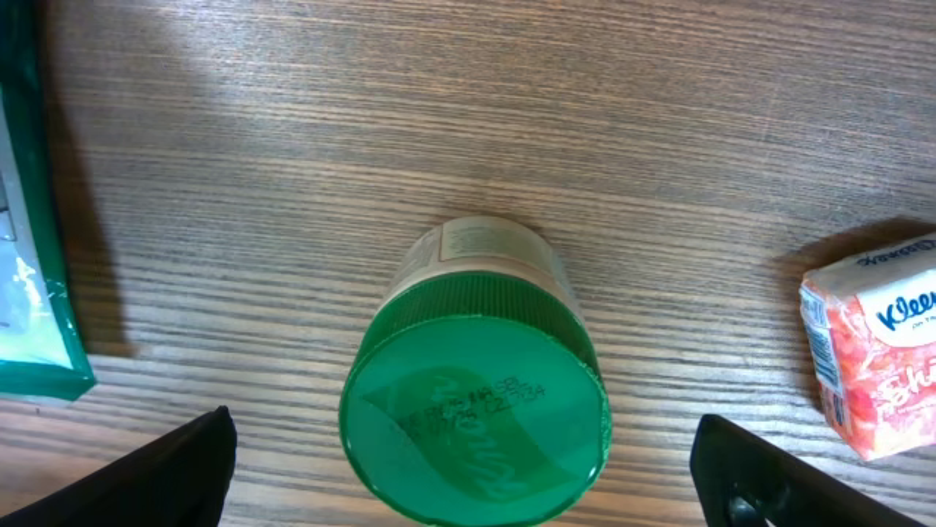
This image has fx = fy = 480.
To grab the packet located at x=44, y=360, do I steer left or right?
left
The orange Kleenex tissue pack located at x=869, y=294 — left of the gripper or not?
No.
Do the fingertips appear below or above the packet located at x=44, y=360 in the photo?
Below.
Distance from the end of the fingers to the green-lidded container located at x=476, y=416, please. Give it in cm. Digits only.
1.5
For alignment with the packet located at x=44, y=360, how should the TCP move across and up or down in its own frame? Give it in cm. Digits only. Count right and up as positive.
[-17.7, -4.9]
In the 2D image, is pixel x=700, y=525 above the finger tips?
No.
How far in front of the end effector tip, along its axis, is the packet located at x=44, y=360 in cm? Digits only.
9.0
